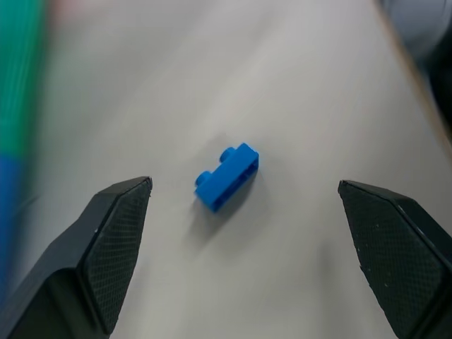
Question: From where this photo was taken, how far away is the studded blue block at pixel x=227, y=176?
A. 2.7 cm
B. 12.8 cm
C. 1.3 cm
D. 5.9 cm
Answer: B. 12.8 cm

